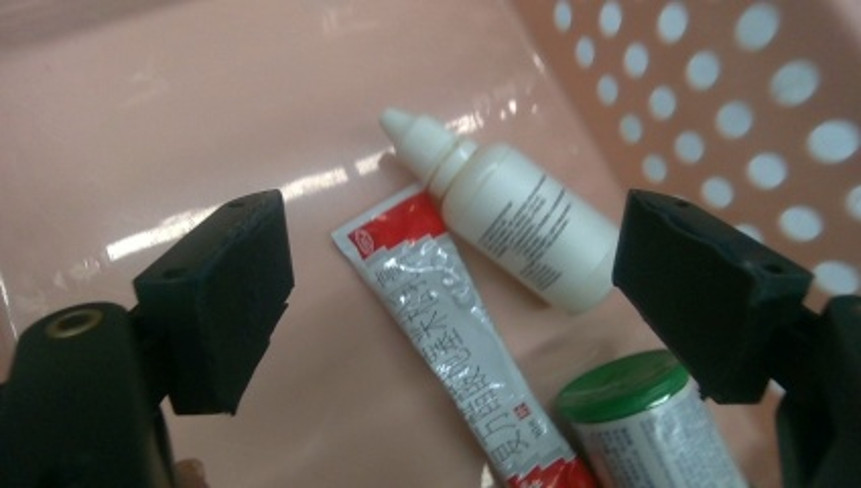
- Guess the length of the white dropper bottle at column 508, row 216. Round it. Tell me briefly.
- About 0.08 metres.
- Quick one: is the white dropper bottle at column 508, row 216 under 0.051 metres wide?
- yep
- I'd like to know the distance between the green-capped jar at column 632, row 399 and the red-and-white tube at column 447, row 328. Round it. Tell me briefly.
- It's about 0.05 metres.
